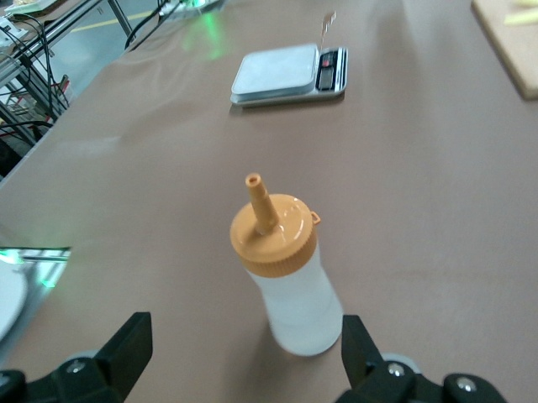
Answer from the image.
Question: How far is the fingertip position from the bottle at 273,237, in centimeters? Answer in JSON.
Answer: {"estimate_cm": 5.0}

